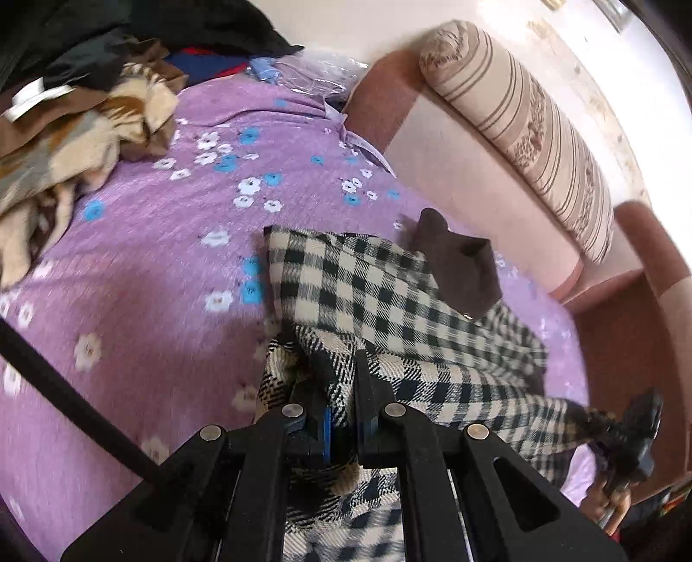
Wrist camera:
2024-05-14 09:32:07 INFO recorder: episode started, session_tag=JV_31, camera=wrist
i need the depth for the checked coat at column 389, row 298
Report lengths in centimetres. Reply in plain English.

The distance from the camera to the checked coat at column 389, row 298 is 22.2 cm.

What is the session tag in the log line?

JV_31

How far is the point at column 245, row 122 from the point at column 435, row 442 (centimetres)? Reply in plain English.

The straight-line distance between the point at column 245, row 122 and the point at column 435, row 442 is 37.1 cm.

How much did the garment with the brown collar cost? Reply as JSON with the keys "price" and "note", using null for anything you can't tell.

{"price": null, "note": "The photo doesn't show what the garment cost."}

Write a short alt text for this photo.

Grippers handling a checked garment on floral purple fabric

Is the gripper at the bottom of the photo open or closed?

Mostly closed, pinching fabric

